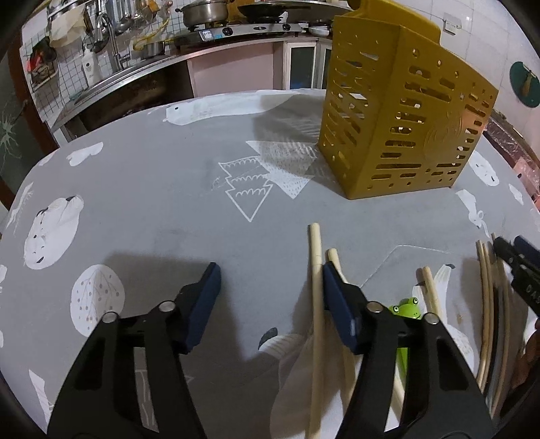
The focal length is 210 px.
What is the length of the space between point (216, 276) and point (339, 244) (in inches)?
3.14

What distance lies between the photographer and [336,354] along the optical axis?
0.092 meters

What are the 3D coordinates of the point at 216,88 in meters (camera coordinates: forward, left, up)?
(0.871, 0.263, 0.627)

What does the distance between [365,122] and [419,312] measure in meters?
0.123

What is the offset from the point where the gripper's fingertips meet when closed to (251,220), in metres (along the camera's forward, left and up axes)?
(0.010, 0.012, 0.031)

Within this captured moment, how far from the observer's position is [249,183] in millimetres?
159

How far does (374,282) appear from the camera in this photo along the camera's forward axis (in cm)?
11.5

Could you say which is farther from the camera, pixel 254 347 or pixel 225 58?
pixel 225 58

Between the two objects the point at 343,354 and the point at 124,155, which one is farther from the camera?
the point at 124,155

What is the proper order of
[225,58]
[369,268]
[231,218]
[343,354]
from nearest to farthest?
[343,354], [369,268], [231,218], [225,58]

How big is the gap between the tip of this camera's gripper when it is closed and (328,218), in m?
0.054

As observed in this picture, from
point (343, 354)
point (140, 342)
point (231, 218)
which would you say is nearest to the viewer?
point (140, 342)

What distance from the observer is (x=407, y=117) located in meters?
0.098

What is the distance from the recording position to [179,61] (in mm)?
647

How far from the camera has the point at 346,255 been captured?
127 millimetres

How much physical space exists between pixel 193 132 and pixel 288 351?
216 mm

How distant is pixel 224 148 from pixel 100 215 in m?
0.134

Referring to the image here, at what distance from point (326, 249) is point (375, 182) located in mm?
66

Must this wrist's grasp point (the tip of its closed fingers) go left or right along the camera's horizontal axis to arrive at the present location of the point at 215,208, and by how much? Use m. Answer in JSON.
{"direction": "left", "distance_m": 0.039}

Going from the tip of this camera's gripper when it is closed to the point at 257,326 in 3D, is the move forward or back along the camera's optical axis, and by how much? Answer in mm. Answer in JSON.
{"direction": "back", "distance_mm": 28}

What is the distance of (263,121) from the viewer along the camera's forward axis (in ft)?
0.696

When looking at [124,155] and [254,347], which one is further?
[124,155]

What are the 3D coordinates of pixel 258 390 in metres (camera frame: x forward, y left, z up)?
(0.080, 0.006, -0.092)

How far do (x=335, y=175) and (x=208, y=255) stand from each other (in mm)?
118

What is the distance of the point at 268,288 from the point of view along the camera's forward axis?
115 mm

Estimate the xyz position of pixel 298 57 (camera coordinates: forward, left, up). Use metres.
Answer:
(1.023, -0.178, 0.988)

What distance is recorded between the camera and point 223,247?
5.09 inches
